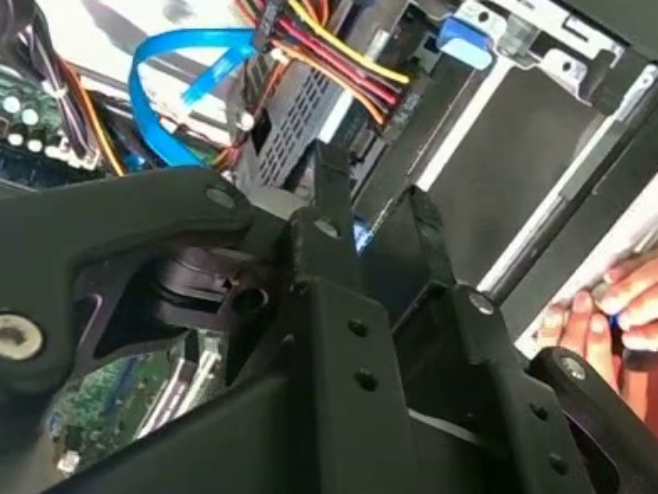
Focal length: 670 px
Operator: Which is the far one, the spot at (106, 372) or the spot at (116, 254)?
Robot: spot at (106, 372)
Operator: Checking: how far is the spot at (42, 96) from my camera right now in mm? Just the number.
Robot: 324
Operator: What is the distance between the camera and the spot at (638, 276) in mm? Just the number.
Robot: 483
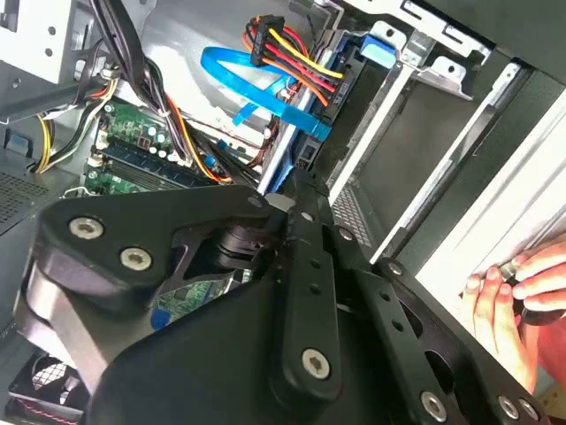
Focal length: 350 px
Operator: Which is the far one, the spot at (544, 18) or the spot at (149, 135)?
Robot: spot at (149, 135)
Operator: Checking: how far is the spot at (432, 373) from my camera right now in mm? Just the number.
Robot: 76
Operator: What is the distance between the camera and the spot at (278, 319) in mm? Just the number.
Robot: 76
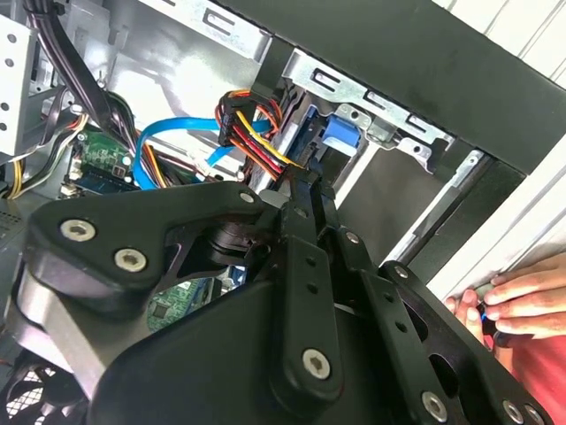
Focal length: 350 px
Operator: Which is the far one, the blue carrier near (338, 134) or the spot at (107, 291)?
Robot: blue carrier near (338, 134)
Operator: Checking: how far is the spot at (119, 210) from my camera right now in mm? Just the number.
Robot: 83
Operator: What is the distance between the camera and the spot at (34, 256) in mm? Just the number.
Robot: 68
